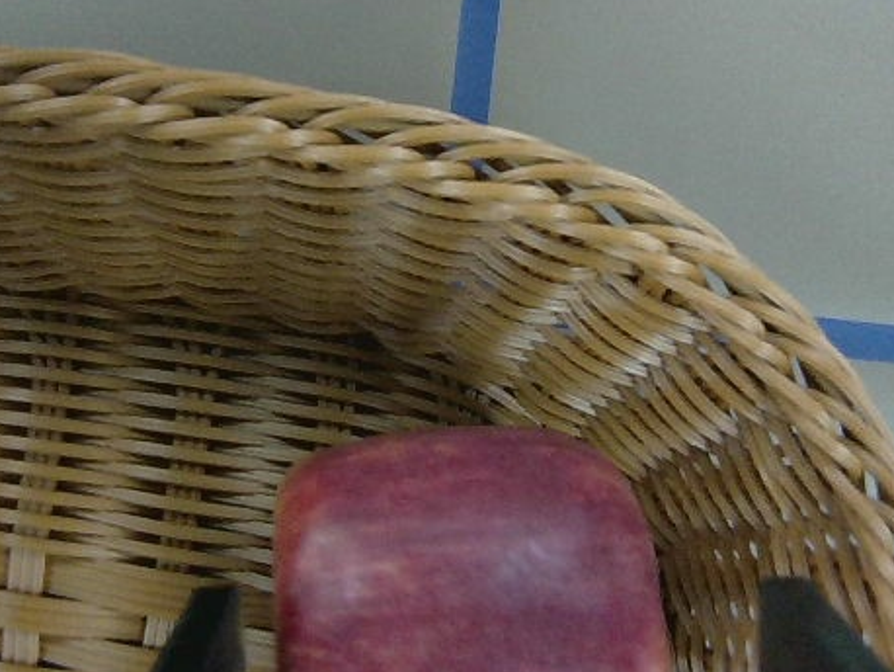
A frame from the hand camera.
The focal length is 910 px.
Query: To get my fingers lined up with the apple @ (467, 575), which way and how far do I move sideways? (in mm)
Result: Should be 5 mm to the left.
